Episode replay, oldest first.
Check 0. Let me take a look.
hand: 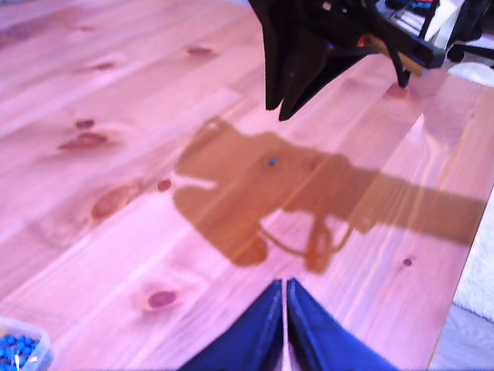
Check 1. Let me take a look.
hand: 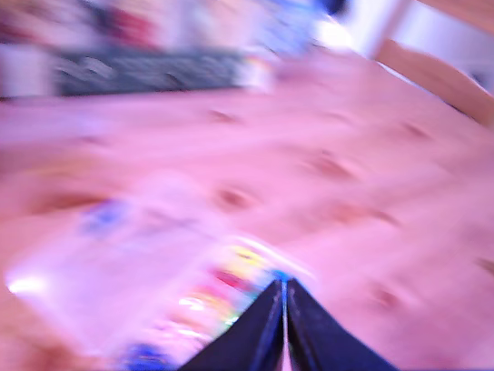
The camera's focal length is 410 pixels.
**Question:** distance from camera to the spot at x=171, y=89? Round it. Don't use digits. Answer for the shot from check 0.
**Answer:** Forty-three centimetres

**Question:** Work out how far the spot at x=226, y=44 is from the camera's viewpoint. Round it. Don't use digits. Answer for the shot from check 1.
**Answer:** Fifty centimetres

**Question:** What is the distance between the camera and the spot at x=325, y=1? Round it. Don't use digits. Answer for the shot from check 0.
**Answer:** Twenty-four centimetres

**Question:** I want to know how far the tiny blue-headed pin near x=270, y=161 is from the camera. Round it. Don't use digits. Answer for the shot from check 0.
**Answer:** Thirty-five centimetres

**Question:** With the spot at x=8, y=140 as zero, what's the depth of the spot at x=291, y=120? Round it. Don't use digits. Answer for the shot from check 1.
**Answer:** Fifteen centimetres

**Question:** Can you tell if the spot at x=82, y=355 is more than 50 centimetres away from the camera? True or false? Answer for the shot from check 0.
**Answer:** False

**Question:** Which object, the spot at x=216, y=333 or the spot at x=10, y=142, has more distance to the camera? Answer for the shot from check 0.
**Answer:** The spot at x=10, y=142

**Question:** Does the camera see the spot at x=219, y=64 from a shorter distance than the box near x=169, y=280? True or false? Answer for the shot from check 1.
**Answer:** False

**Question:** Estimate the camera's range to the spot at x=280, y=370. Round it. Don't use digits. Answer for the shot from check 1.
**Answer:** Twelve centimetres

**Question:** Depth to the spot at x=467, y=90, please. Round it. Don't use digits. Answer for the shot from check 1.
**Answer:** Seventy-three centimetres

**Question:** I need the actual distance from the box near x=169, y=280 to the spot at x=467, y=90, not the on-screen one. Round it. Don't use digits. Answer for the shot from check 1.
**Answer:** Sixty-eight centimetres

